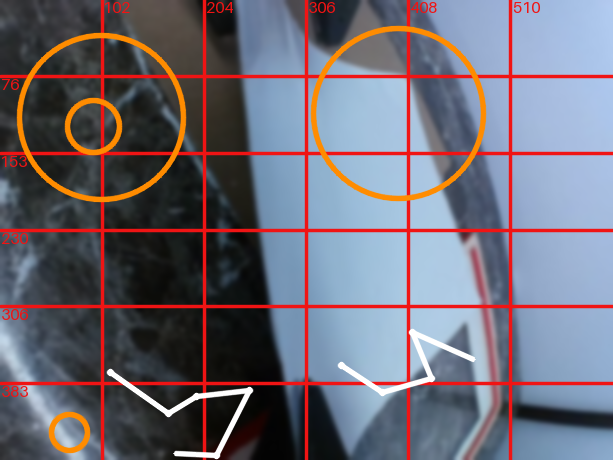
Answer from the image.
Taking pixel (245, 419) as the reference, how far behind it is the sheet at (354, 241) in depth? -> 2.3 inches
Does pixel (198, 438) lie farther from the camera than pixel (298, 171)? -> no
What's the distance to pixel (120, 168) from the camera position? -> 6.7 inches
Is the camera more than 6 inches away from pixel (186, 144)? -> yes
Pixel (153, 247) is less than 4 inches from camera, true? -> no
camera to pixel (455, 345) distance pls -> 14.7 inches
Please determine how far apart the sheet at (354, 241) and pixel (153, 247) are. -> 5.9 inches
